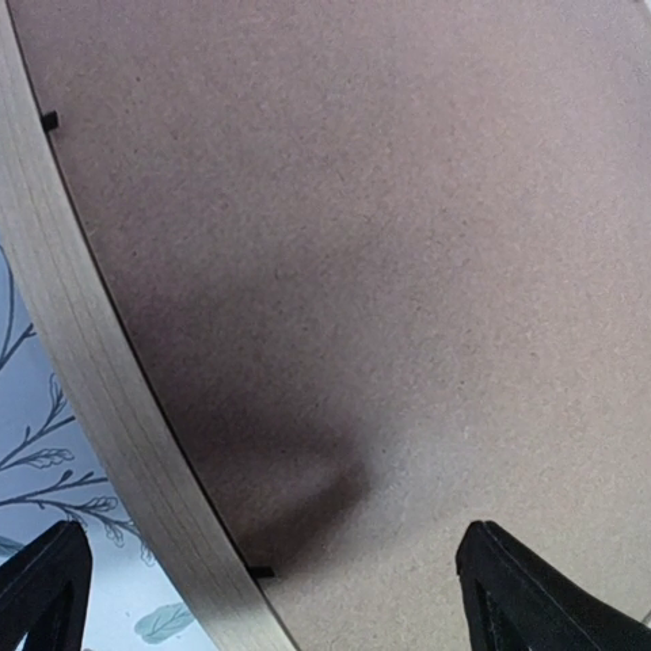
depth from camera for the wooden strip at pixel (68, 304) -> Roughly 9.3cm from the viewpoint.
From the gripper's perspective, how far above or below its aim is the wooden strip at pixel (68, 304)? -> The wooden strip at pixel (68, 304) is 5.0cm up.
Gripper needs to go left or right to reach the wooden strip at pixel (68, 304)? -> left
